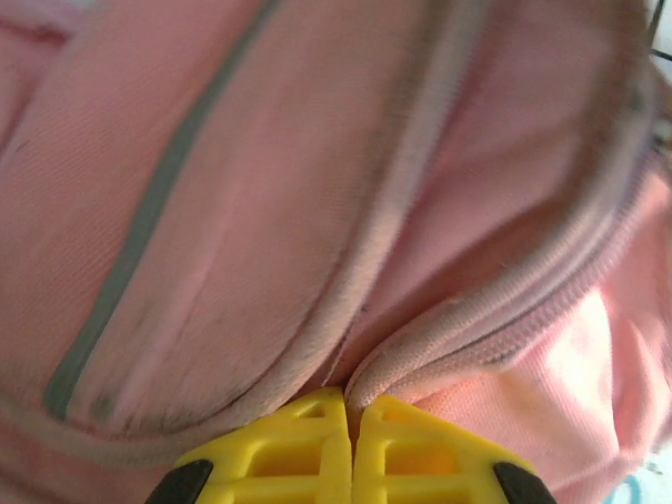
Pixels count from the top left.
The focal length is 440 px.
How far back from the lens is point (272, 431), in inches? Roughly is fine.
3
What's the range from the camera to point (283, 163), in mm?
98
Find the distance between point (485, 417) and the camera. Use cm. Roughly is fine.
9
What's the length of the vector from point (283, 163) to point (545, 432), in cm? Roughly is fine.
8
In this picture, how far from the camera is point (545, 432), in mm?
90
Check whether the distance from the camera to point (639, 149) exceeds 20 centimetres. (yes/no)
no
